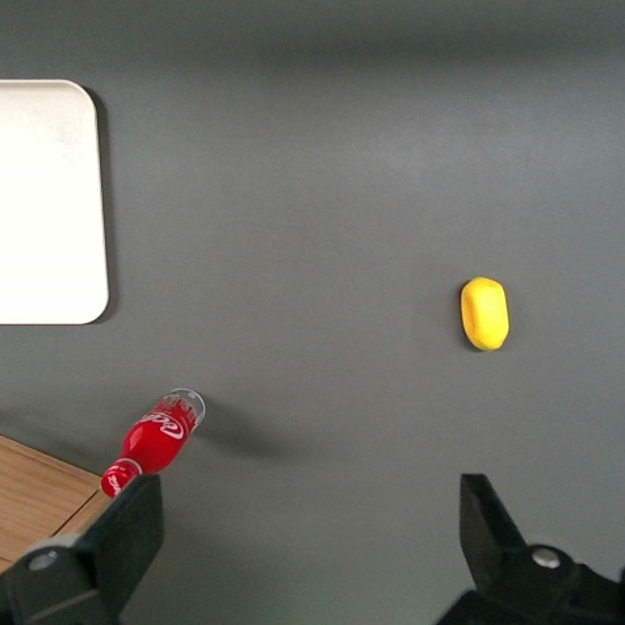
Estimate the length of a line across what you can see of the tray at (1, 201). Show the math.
Physical span ≈ 26.9 cm
Edge pixels: (9, 80), (9, 323)
Span in the image = 323 - 80 = 243 px
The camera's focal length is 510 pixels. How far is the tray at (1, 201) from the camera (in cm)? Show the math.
Distance = focal length × physical span / span in the image = 510 × 26.9 / 243 = 56.5 cm
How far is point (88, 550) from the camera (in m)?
0.105
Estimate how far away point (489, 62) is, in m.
0.555
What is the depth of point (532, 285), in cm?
58.9
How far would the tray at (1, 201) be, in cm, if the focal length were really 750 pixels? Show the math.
Distance = focal length × physical span / span in the image = 750 × 26.9 / 243 = 83.0 cm
